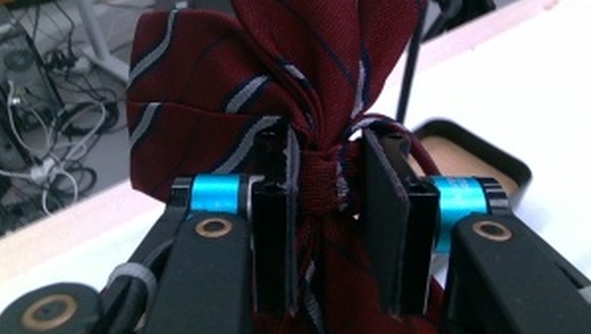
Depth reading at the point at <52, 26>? 2022 millimetres
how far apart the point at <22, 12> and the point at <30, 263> 2388 millimetres
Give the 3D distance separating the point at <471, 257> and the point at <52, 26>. 2408 millimetres
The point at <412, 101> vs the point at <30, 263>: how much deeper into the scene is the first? 105 millimetres
